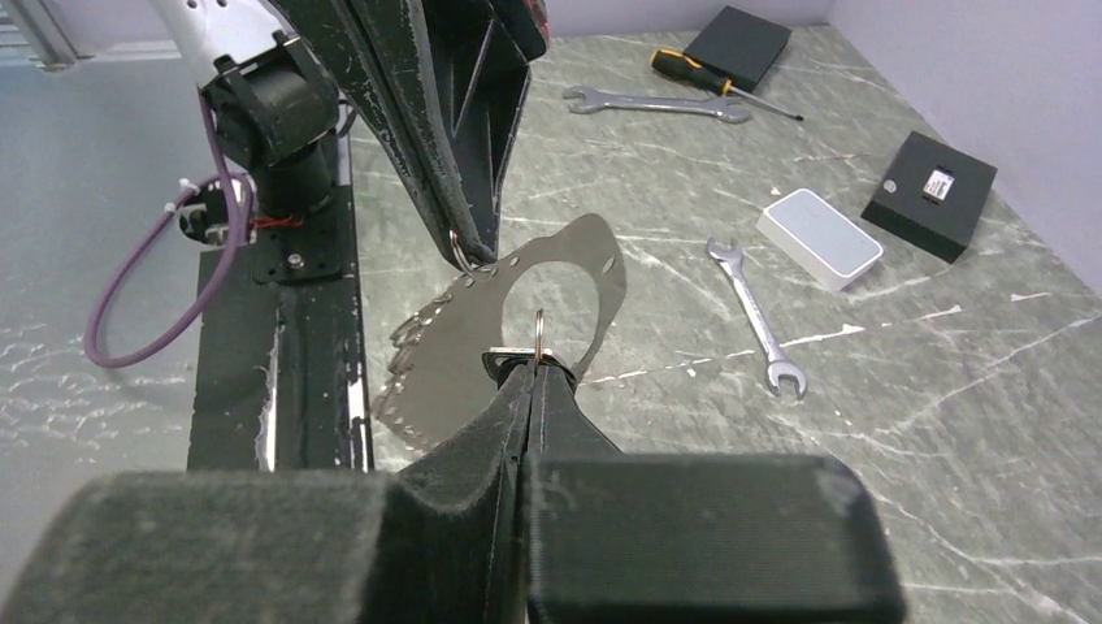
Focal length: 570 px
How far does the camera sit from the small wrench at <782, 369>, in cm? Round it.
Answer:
Roughly 47 cm.
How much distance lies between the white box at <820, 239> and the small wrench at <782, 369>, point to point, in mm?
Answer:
Roughly 151 mm in a straight line.
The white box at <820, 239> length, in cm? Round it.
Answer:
That's around 10 cm.
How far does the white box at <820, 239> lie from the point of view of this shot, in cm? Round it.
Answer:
54 cm, roughly.
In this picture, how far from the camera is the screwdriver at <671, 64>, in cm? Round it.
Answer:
Depth: 70 cm.
